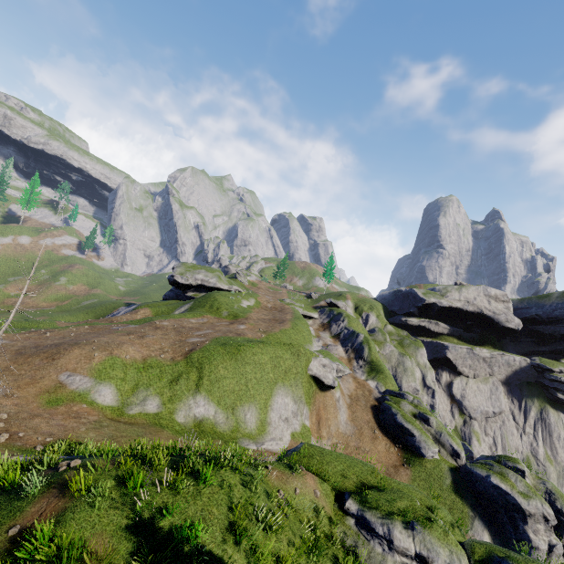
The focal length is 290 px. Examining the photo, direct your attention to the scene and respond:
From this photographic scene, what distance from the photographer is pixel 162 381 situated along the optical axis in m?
22.6

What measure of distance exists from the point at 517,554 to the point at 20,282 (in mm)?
90321

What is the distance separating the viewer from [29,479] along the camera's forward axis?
987 centimetres

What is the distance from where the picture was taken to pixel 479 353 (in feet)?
183

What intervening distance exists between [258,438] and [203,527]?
14.6 m

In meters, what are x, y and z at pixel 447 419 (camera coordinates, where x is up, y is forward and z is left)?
(-24.37, 51.19, -29.29)

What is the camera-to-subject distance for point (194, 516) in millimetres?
8963

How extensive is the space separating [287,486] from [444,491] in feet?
59.3

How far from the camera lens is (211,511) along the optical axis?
931 centimetres

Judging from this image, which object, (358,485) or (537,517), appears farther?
(537,517)

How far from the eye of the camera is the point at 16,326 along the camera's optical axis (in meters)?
31.7

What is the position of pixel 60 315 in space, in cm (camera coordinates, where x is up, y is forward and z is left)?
(-639, 5541, 4151)

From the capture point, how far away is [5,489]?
9610 mm

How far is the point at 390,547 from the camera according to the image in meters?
12.5

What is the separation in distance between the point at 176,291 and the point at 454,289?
57012mm

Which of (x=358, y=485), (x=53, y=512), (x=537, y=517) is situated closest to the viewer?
(x=53, y=512)

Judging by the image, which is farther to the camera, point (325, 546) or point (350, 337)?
point (350, 337)

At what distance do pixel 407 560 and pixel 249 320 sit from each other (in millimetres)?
28554

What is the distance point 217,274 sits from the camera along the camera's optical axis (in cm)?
5479

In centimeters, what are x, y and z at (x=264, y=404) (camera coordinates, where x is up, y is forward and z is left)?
(-1033, 2447, 147)

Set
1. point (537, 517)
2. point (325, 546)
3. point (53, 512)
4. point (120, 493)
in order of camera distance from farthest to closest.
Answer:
point (537, 517) → point (325, 546) → point (120, 493) → point (53, 512)

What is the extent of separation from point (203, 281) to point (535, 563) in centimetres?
4889

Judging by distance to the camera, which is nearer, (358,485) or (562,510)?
(358,485)
